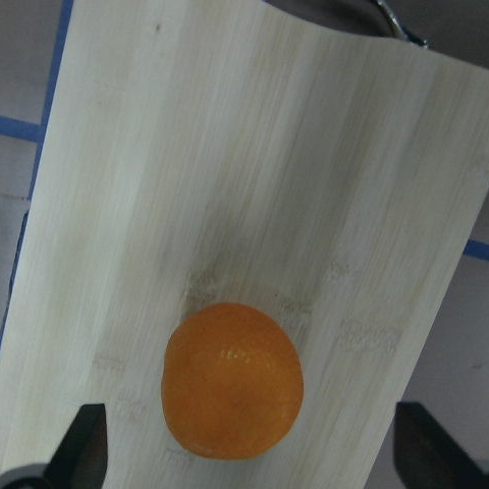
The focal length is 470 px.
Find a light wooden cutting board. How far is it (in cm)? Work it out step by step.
Pixel: (258, 157)
Opposite edges: (28, 224), (435, 312)
Apparent size = √((435 - 28)² + (312 - 224)²) = 416 px
Actual size ≈ 24.1 cm
Depth = focal length · actual size / apparent size = 470 · 24.1 / 416 = 27.2 cm
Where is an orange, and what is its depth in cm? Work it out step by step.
Pixel: (232, 384)
Opposite edges: (162, 381), (303, 381)
Apparent size = 303 - 162 = 141 px
Actual size ≈ 6.6 cm
Depth = focal length · actual size / apparent size = 470 · 6.6 / 141 = 22.0 cm
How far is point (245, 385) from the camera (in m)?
0.21
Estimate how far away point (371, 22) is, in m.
0.25
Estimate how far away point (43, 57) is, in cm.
24.5
